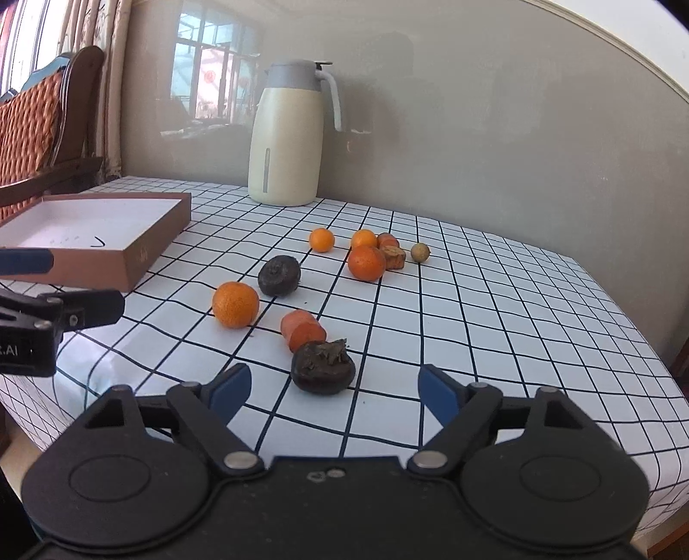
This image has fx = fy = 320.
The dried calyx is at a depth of 8.3 inches.
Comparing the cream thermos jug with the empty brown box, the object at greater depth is the cream thermos jug.
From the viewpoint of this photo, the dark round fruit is 11.8 inches away.
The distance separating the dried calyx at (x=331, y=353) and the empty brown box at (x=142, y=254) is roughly 9.3 inches.
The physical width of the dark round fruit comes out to 1.6 inches.
